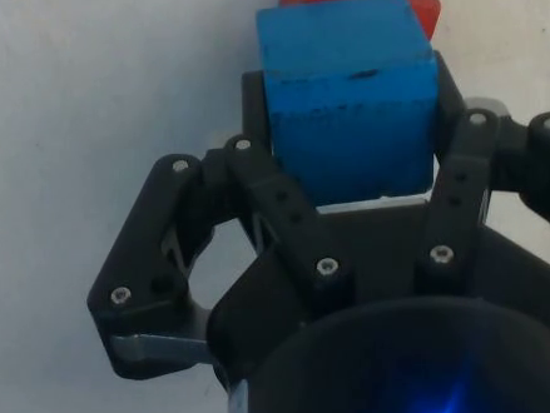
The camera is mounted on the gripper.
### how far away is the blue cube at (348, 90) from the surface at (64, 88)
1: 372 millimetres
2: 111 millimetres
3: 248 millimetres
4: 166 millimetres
4

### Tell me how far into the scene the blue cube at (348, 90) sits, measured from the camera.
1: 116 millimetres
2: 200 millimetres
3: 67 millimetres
2

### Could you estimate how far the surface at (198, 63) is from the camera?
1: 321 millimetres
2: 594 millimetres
1

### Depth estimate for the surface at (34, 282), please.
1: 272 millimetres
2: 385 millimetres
2

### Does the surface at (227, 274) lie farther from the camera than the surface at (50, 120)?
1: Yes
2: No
1

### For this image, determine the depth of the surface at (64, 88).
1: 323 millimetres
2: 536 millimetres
1

